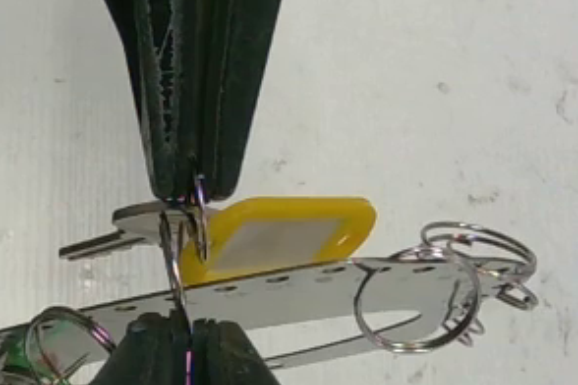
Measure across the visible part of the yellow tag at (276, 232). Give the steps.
Actual span ≈ 1.3 cm
Opposite edges: (270, 197), (282, 267)
Apparent span = √((282 − 270)² + (267 − 197)²) = 71 px
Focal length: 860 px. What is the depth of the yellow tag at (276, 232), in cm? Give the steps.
Depth = focal length × actual span / apparent span = 860 × 1.3 / 71 = 15.7 cm
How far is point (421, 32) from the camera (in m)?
0.445
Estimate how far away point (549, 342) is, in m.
0.415
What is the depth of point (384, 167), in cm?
41.2
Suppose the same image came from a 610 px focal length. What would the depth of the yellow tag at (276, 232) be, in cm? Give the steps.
Depth = focal length × actual span / apparent span = 610 × 1.3 / 71 = 11.2 cm
